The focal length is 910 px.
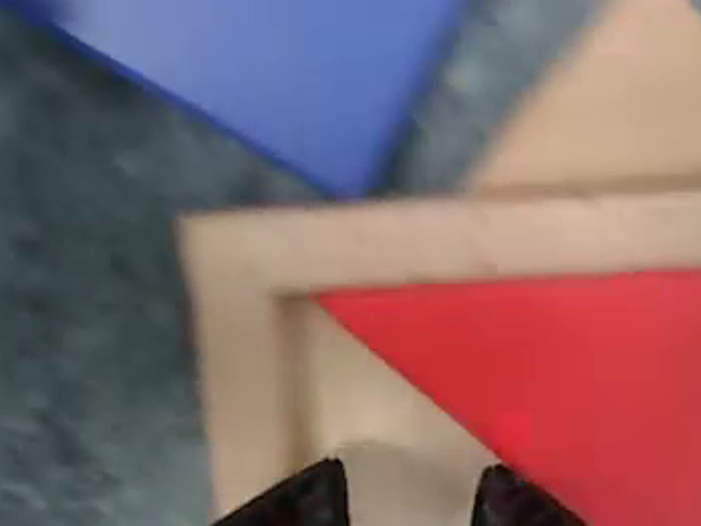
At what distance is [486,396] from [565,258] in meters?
0.024

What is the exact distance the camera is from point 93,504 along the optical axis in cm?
14.4

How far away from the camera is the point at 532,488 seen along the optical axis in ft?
0.393

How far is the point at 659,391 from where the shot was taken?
14.1cm

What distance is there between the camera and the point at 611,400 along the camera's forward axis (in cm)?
14.1

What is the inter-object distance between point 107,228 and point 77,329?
1.6 cm

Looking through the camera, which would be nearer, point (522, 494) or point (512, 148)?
point (522, 494)

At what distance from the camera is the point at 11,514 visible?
144mm

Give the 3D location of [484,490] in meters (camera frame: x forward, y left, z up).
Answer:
(0.120, -0.018, -0.031)

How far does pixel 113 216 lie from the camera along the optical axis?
13.4 centimetres

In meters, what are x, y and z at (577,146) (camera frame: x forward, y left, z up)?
(0.140, -0.034, 0.018)

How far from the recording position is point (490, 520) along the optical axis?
113mm

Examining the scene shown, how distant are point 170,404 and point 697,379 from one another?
82 mm

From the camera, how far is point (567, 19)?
138 mm

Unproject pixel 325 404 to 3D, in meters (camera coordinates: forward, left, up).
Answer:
(0.143, 0.004, -0.022)

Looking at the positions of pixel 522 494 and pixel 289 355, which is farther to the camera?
pixel 289 355

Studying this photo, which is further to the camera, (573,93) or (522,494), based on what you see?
(573,93)

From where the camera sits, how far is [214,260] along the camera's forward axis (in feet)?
0.439

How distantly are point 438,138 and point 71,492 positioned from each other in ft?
0.259

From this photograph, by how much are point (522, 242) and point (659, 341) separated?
2.7cm

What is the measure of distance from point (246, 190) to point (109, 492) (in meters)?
0.053
